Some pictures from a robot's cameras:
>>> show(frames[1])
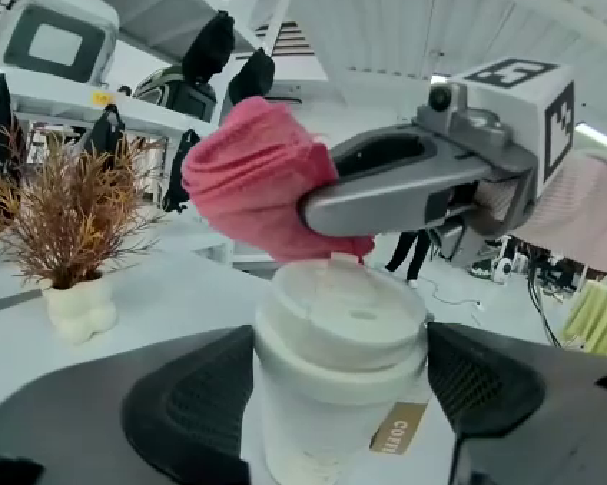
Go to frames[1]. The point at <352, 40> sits 2.07 meters from the camera.
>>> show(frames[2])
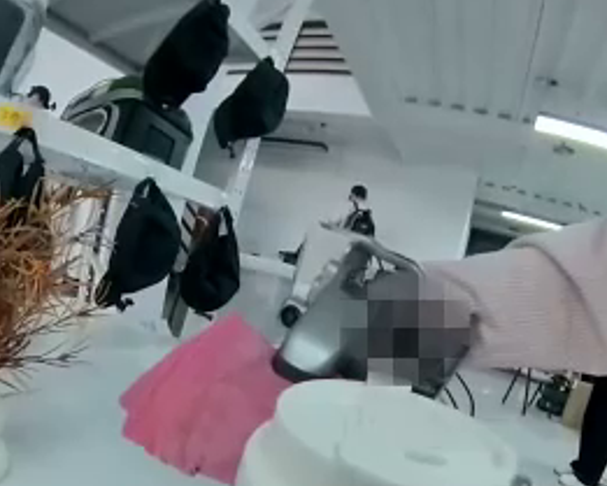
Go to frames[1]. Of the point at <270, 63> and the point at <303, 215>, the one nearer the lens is the point at <303, 215>.
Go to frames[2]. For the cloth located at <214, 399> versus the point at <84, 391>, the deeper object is the point at <84, 391>.
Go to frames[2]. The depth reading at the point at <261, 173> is 5.10 meters.
